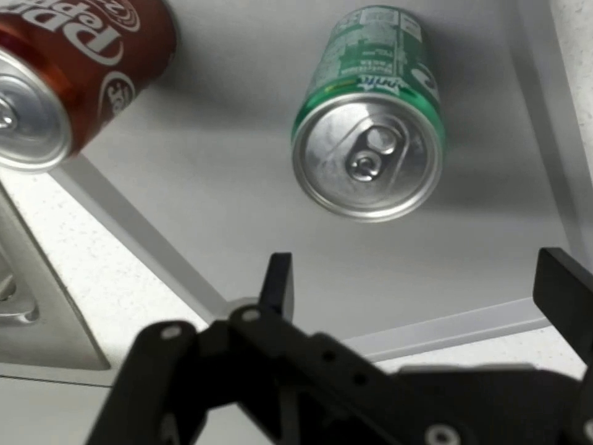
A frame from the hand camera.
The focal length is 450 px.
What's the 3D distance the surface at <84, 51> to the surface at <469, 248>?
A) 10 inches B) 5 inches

A) 10 inches

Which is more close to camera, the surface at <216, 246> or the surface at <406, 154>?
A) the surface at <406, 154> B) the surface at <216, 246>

A) the surface at <406, 154>

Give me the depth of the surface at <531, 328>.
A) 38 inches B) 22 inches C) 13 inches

C) 13 inches

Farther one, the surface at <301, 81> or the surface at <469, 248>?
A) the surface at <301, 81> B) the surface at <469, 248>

B) the surface at <469, 248>

